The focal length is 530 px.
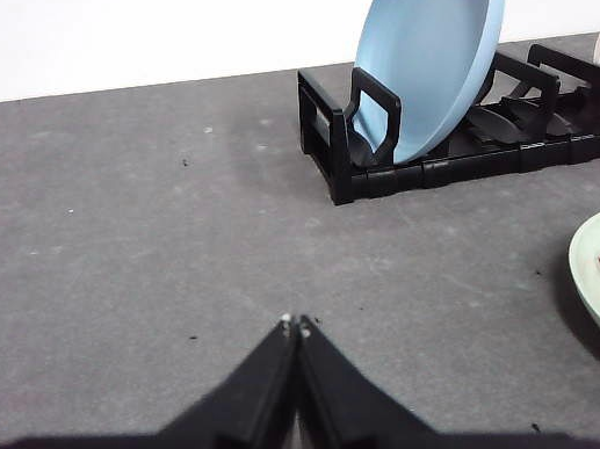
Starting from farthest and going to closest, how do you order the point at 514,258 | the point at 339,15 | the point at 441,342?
the point at 339,15, the point at 514,258, the point at 441,342

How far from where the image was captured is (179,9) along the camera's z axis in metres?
0.70

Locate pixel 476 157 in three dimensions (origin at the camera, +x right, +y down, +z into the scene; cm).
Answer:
(14.9, -5.7, 44.8)

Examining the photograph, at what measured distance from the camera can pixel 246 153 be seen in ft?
1.72

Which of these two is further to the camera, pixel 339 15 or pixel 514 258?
pixel 339 15

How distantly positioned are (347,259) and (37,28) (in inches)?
21.88

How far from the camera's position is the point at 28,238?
409 mm

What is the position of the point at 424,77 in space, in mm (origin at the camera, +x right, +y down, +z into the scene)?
(106, -126, 453)

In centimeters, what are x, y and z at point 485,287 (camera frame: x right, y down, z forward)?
(11.7, 4.0, 33.4)

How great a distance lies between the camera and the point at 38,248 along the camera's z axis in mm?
397

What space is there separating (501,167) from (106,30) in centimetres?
53.4

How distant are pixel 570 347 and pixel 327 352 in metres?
0.23

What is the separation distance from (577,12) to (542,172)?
20.88 inches

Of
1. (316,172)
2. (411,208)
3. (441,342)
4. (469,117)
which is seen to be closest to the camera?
(441,342)

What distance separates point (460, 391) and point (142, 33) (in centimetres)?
63.0

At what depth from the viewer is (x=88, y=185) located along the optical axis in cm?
48.4

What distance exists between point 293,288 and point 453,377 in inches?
4.50

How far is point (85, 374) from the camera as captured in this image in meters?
0.29

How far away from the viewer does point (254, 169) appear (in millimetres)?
493

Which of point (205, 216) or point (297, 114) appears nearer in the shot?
point (205, 216)

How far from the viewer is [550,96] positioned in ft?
1.46

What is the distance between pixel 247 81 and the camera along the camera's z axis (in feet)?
2.39
